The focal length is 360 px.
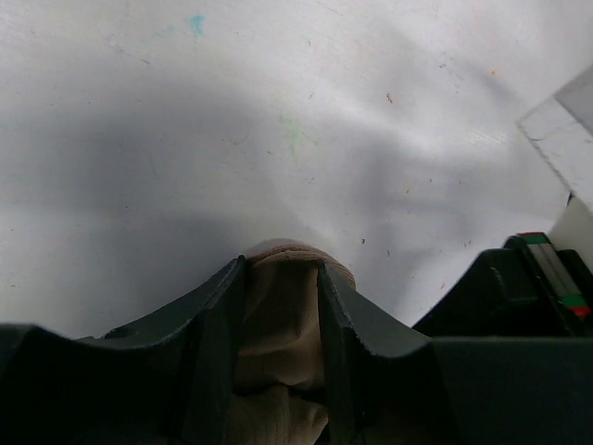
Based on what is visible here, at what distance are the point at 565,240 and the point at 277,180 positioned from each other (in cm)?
10.5

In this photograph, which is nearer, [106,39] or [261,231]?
[106,39]

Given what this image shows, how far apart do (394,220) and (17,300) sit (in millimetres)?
176

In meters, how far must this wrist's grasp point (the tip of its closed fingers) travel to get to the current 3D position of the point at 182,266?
0.04

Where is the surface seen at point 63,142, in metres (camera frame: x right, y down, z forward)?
(-0.068, -0.024, 0.106)

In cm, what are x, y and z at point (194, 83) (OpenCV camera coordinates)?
(-3.5, -4.9, 12.4)

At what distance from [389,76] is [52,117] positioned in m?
0.15

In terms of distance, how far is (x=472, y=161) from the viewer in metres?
0.25

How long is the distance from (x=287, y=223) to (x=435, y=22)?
135mm

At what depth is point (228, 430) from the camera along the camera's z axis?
0.14 meters

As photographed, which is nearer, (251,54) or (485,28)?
(251,54)

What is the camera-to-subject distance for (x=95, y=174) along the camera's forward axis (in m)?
0.11

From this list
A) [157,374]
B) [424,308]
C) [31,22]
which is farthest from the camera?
[424,308]

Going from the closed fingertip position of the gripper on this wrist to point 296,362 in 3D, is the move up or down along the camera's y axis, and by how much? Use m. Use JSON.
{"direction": "down", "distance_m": 0.048}

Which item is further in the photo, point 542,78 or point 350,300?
point 542,78

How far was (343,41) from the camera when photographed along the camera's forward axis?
158 mm

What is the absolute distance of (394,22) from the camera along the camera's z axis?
0.17 metres

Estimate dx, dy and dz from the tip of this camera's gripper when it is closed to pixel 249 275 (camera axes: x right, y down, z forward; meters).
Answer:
(-0.013, 0.004, 0.003)

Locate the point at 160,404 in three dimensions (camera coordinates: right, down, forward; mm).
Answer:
(-23, 31, 62)

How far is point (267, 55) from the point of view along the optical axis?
5.44 inches

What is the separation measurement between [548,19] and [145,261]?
32.3 cm

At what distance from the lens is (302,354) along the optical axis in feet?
0.57

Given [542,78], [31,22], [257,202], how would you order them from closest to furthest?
[31,22] < [257,202] < [542,78]

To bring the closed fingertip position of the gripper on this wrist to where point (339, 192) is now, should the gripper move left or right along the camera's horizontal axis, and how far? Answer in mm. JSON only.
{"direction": "right", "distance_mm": 28}

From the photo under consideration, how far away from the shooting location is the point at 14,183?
3.98 inches

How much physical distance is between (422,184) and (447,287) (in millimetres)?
94

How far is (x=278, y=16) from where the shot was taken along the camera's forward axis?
0.450 ft
